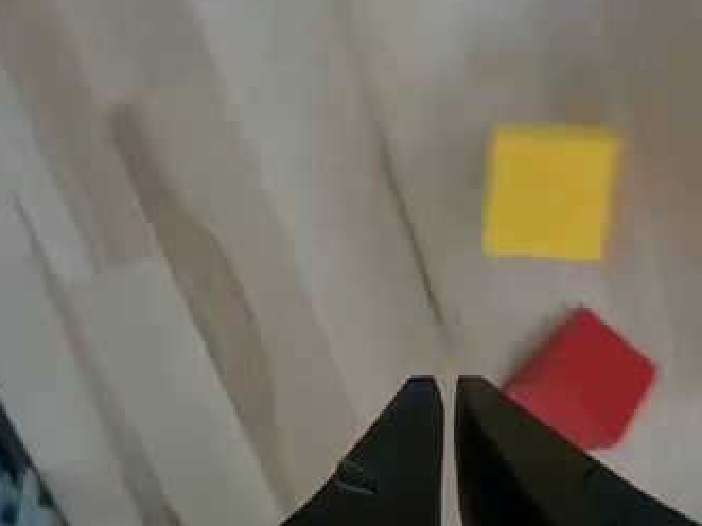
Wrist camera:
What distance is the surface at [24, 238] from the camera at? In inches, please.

9.9 in

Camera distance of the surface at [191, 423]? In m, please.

0.256 m

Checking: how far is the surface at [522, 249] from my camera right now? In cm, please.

17.2 cm

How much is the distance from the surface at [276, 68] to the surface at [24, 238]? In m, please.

0.115 m

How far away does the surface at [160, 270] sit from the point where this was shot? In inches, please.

9.5 in

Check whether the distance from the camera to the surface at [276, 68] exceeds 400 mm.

No

